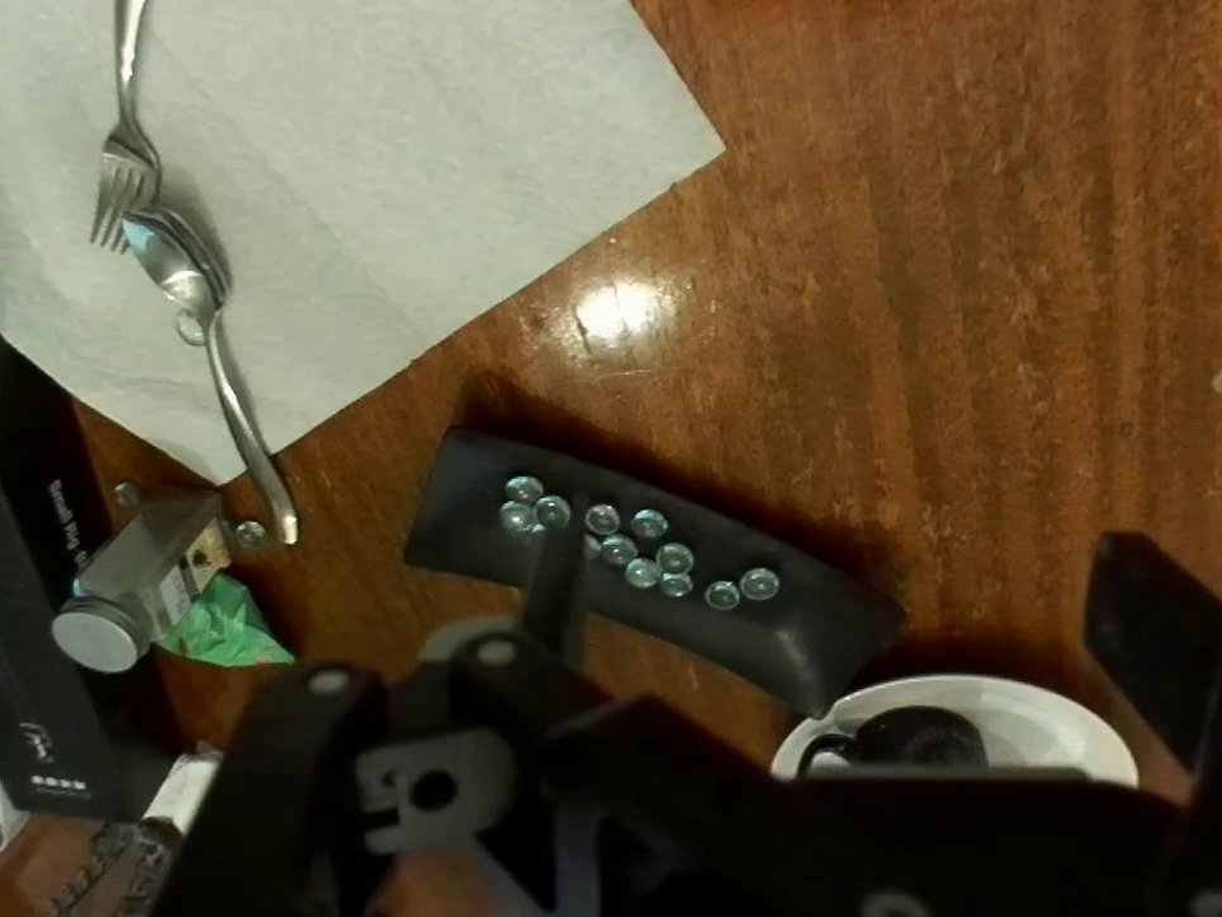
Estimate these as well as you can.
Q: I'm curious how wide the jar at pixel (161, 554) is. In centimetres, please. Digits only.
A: 5.5
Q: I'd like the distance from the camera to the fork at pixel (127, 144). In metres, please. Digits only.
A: 0.417
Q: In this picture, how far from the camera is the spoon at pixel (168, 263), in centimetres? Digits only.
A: 43.7
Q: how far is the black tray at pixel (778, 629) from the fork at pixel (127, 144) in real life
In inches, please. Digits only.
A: 15.6
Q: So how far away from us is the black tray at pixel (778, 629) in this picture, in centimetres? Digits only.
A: 51.5
